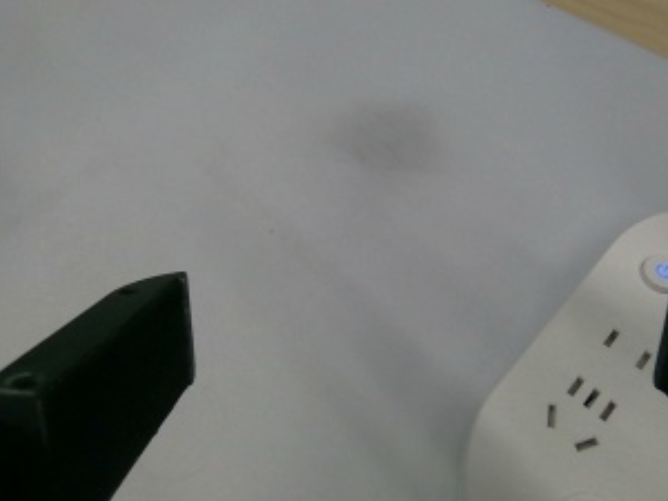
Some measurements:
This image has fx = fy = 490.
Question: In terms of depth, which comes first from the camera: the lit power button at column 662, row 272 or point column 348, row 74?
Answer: The lit power button at column 662, row 272, by the look of it.

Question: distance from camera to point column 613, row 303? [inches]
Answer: Depth: 6.9 inches.

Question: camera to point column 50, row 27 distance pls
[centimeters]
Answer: Somewhere near 37.9 centimeters.

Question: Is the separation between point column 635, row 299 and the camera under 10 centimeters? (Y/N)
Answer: N

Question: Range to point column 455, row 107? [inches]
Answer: It's 10.9 inches away.

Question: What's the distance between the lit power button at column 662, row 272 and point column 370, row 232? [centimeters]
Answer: I get 12.9 centimeters.

